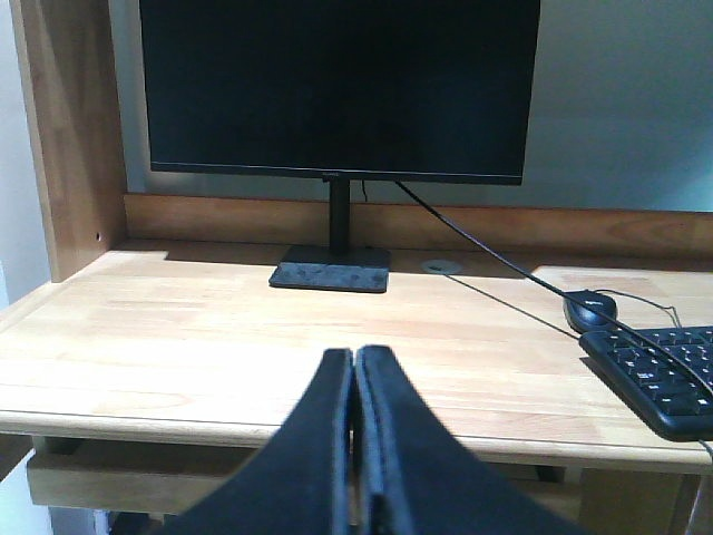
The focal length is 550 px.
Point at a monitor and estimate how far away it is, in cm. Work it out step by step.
Location: (338, 91)
Edges: (149, 145), (525, 145)
Size in the image = 525 - 149 = 376 px
Physical size: about 53.2 cm
Depth = focal length * physical size / size in the image = 550 * 53.2 / 376 = 77.8 cm
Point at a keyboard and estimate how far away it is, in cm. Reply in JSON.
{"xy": [662, 392], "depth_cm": 51.7}
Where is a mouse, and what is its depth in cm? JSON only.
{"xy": [583, 320], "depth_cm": 69.1}
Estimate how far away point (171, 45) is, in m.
0.760
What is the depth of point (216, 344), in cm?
63.6
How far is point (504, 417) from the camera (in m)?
0.520
